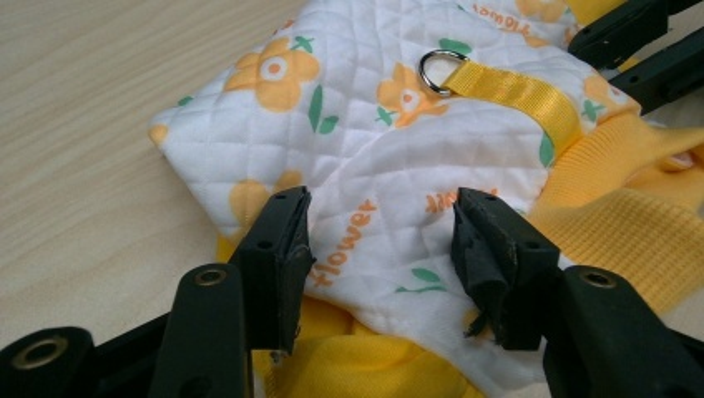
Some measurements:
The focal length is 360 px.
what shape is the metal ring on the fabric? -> D-shaped
point (397, 63) vs point (625, 57), which is further away -> Farther: point (625, 57)
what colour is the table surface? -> The table is a light beige wood colour.
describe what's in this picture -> A quilted white garment with a floral print and yellow-orange trim lies on a wooden surface, with black gripper fingers in front of it.
Compared with point (324, 365), is the yellow strap @ (512, 88) farther from the camera? (yes/no) -> Yes
